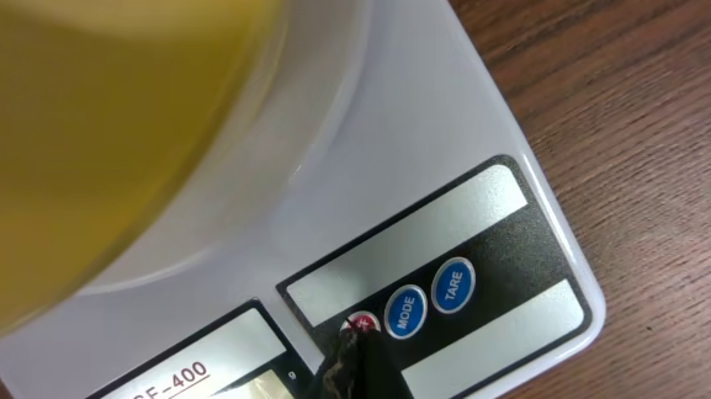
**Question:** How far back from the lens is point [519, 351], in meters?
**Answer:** around 0.108 meters

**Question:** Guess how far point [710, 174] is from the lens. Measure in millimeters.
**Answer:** around 117 millimeters

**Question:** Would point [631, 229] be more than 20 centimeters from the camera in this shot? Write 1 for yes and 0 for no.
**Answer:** 0

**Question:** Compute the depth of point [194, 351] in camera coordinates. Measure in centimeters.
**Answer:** around 10.6 centimeters

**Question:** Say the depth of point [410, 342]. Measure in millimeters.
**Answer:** around 107 millimeters

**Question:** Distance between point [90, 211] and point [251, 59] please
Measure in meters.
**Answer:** around 0.047 meters

